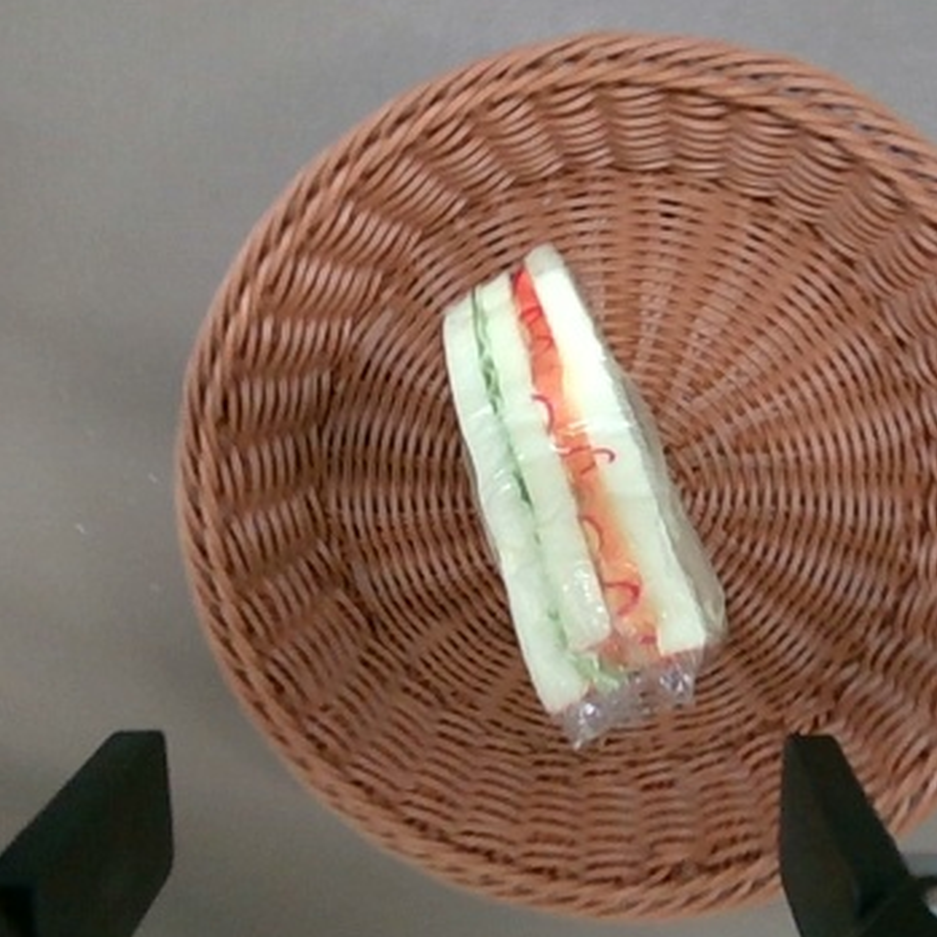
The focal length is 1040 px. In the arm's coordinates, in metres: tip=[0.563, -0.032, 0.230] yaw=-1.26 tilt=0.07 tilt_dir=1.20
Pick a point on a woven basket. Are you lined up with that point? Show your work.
Woven basket: at (830, 323)
Going straight down, the gripper lands at: (537, 553)
Offset right in the image ~ 0.096 m
Offset up in the image ~ 0.058 m
Image right, in the arm's axes = (cos(yaw), sin(yaw)) = (cos(-1.26), sin(-1.26)) = (0.306, -0.952)
Image up, in the arm's axes = (-sin(yaw), cos(yaw)) = (0.952, 0.306)
Move = offset right * image right + offset up * image up = 0.096 * (0.306, -0.952) + 0.058 * (0.952, 0.306) = (0.085, -0.074) m
Goal = tip + move = (0.563, -0.032) + (0.085, -0.074) = (0.648, -0.106) m
Length of the move = sqrt(0.085**2 + (-0.074)**2) = 0.113 m
Lined up (within 0.02 m)? 0.113 >= 0.02, so no
